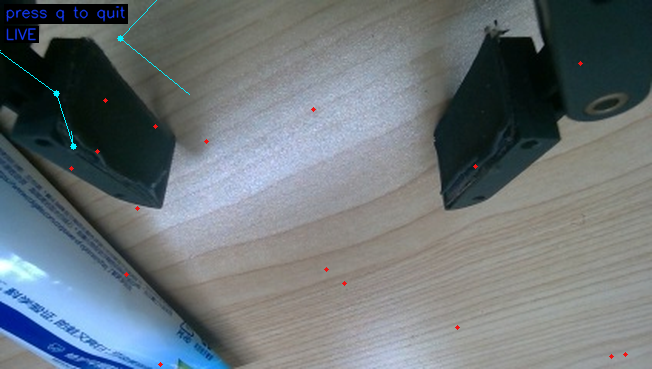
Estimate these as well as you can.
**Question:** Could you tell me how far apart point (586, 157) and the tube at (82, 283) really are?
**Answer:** 6.4 inches

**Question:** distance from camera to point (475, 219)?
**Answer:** 4.5 inches

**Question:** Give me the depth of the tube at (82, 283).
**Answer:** 4.1 inches

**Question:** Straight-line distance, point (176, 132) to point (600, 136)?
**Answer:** 5.2 inches

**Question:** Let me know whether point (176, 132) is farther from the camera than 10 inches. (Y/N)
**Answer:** N

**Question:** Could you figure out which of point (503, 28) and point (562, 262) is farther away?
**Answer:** point (562, 262)

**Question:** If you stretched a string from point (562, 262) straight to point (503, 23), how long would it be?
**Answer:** 3.5 inches

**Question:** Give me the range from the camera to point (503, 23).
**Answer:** 3.6 inches

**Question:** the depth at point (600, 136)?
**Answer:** 4.0 inches

